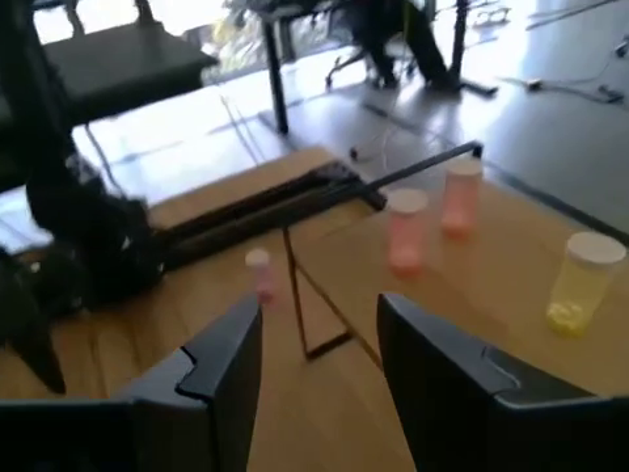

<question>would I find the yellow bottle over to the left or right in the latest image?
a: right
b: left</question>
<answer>a</answer>
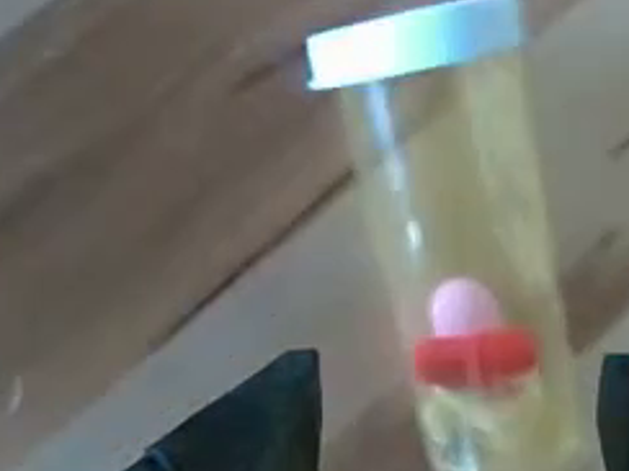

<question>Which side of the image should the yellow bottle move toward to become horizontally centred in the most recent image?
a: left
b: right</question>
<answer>a</answer>
